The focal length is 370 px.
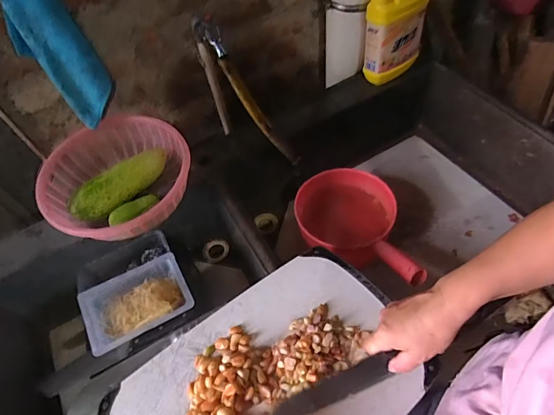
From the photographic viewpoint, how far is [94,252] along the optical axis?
71.9cm

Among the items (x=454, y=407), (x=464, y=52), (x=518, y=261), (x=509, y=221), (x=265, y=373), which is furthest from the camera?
(x=464, y=52)

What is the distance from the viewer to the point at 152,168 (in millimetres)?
711

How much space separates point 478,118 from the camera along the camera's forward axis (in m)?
0.830

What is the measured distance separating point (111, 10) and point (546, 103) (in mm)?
1260

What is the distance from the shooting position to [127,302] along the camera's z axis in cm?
62.5

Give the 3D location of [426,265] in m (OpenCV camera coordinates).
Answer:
(0.314, 0.122, 0.759)

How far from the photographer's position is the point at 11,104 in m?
0.659

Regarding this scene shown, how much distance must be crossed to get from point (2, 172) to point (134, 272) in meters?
0.572

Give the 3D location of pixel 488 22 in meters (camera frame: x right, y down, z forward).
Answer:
(0.605, -0.528, 1.027)

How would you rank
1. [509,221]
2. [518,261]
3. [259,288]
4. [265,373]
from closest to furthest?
[518,261]
[265,373]
[259,288]
[509,221]

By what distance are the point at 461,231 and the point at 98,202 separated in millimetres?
735

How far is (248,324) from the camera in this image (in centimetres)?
56.1

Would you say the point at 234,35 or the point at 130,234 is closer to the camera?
the point at 130,234

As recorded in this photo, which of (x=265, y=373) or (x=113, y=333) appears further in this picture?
(x=113, y=333)

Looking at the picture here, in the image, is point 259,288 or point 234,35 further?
point 234,35

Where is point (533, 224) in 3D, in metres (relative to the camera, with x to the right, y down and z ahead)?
(0.253, 0.017, 0.353)

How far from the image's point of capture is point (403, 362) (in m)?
0.393

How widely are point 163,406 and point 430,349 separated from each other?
362 millimetres

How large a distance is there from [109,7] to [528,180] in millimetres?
870

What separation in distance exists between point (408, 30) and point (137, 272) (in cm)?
72.4

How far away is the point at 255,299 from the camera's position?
0.585 meters

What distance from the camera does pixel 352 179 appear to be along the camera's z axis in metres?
0.800
